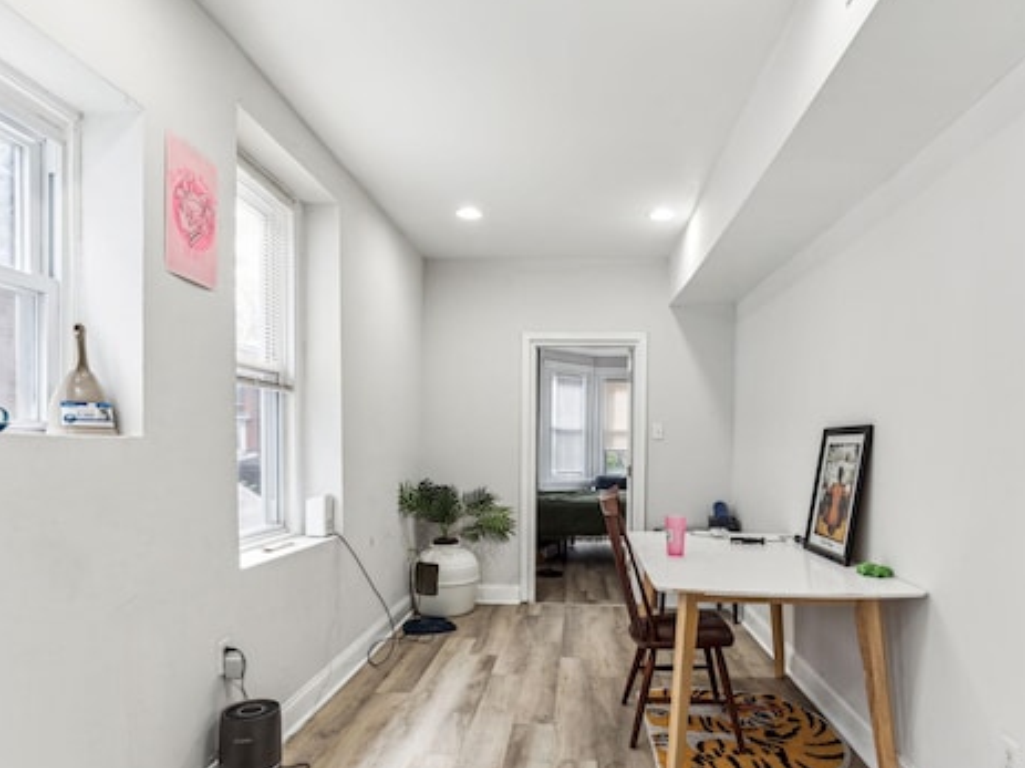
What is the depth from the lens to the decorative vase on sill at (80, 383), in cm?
167.1
